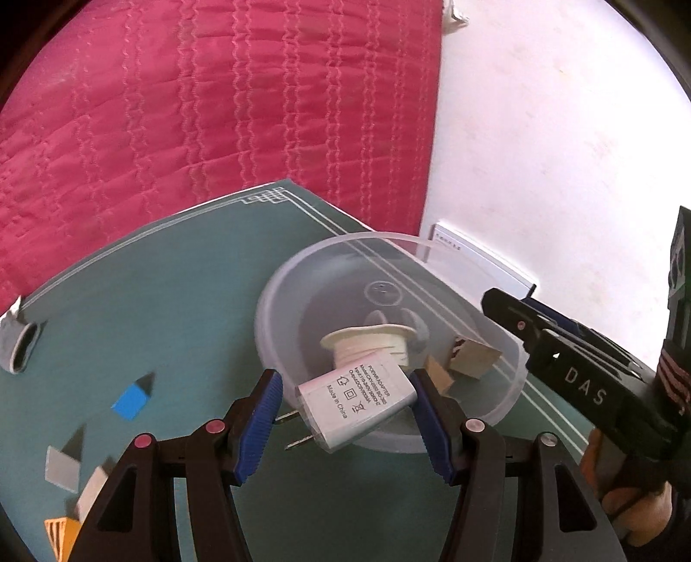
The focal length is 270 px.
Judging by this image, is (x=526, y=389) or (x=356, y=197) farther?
(x=356, y=197)

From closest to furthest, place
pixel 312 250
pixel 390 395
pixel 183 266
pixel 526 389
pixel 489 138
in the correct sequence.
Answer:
1. pixel 390 395
2. pixel 526 389
3. pixel 312 250
4. pixel 183 266
5. pixel 489 138

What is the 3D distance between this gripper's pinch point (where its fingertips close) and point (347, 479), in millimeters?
76

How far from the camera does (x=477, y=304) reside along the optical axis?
0.850 ft

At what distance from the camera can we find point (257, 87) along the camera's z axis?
1.140ft

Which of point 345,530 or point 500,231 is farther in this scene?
point 500,231

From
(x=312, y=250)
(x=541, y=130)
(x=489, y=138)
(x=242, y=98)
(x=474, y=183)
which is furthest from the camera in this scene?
(x=474, y=183)

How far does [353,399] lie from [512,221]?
2.518 ft

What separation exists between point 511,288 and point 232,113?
0.847 meters

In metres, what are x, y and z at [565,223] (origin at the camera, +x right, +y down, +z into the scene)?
(0.566, -0.208, 0.498)

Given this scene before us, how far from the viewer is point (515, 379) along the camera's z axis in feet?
0.520

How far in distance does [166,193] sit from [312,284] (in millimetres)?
367

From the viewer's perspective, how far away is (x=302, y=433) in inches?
6.39

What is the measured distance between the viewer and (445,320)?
0.797 ft

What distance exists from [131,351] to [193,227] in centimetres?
23.4

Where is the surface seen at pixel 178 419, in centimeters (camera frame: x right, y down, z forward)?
(-12.7, 8.7, 15.6)

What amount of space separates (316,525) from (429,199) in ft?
3.019

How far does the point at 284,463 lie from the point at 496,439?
13.4 centimetres

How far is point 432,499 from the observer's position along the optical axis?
0.131 m

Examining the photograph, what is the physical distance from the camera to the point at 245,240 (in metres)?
0.328

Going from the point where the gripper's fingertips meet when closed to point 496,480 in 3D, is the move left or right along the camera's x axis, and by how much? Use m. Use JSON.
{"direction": "right", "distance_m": 0.038}

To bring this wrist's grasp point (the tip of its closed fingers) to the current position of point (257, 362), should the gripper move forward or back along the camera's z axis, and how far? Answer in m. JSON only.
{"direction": "forward", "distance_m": 0.071}

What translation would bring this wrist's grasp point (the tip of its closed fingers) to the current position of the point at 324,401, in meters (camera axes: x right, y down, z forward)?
(-0.009, 0.003, -0.032)

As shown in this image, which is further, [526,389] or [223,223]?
[223,223]

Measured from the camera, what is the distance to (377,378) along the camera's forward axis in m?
0.104

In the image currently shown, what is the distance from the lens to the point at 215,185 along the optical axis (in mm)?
425

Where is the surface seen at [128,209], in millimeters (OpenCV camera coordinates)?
(-391, -168, 333)
